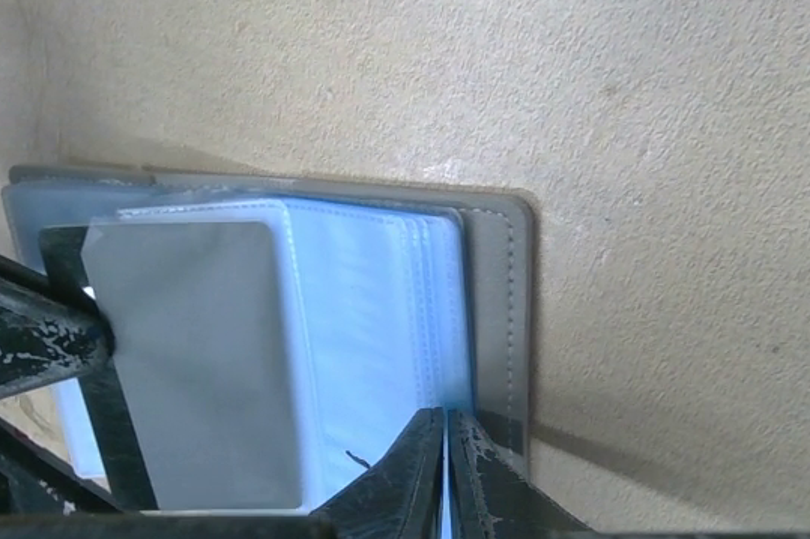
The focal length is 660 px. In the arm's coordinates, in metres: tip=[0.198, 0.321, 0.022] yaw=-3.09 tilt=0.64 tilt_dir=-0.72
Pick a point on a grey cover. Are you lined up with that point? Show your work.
Grey cover: pixel (181, 277)
Going straight down, the gripper lands at: (468, 406)
Offset right in the image ≈ -0.068 m
Offset up in the image ≈ 0.030 m
Image right, in the arm's axes = (cos(yaw), sin(yaw)) = (cos(-3.09), sin(-3.09)) = (-0.999, -0.052)
Image up, in the arm's axes = (-sin(yaw), cos(yaw)) = (0.052, -0.999)
Move = offset right × image right + offset up × image up = -0.068 × (-0.999, -0.052) + 0.030 × (0.052, -0.999) = (0.069, -0.026) m
Target = tip + move = (0.198, 0.321) + (0.069, -0.026) = (0.267, 0.295) m
Distance to move = √(0.069² + (-0.026)²) = 0.074 m
Lined up (within 0.02 m)? 0.074 ≥ 0.02, so no
